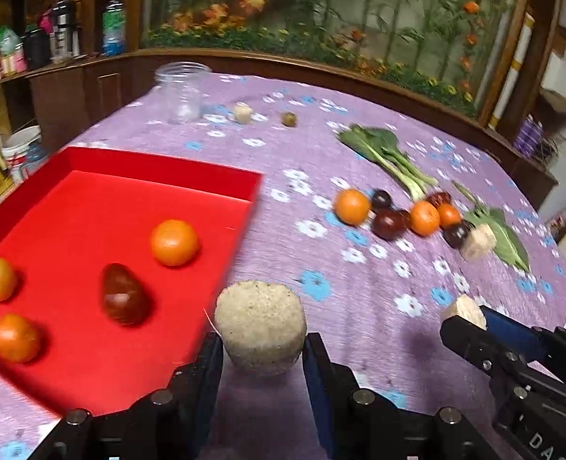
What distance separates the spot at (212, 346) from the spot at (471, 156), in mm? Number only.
736

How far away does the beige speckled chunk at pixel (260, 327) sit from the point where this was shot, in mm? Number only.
100

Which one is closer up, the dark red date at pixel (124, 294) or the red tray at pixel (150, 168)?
dark red date

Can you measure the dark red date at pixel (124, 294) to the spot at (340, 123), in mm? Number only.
473

